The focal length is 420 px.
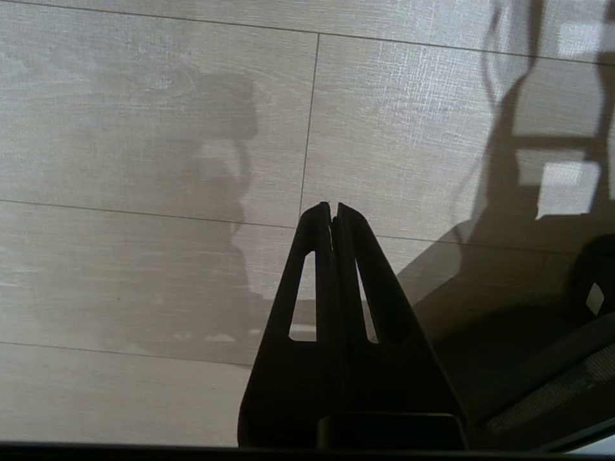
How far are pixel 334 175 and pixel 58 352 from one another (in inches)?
16.62

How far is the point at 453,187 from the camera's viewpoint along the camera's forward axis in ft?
1.449

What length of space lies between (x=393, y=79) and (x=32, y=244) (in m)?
0.433

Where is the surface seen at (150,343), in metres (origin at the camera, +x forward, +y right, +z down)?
(0.520, -0.199, 0.143)

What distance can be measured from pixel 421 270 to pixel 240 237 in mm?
209

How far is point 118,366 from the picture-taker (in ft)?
1.753

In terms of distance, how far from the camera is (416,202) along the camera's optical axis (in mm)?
448

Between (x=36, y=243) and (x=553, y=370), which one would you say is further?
(x=36, y=243)

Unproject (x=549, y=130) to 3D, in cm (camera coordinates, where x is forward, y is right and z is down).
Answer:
(41.9, 24.0, -9.9)

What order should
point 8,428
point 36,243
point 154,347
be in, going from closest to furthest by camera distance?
1. point 36,243
2. point 154,347
3. point 8,428

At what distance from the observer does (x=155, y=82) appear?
0.398 meters

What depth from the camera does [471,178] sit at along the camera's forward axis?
17.24 inches

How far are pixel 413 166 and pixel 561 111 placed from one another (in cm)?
14.8

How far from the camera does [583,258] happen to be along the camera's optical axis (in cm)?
46.5

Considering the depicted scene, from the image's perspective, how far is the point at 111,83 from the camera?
397 mm

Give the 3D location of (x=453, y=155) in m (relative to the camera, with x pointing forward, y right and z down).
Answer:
(0.428, 0.148, -0.077)

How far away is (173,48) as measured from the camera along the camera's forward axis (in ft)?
1.265

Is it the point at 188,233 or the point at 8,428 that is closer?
the point at 188,233

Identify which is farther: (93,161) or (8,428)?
(8,428)

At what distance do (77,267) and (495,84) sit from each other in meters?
0.489

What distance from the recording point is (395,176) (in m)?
0.436

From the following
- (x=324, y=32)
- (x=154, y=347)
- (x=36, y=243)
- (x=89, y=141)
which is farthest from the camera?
(x=154, y=347)

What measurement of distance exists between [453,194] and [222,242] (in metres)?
0.255
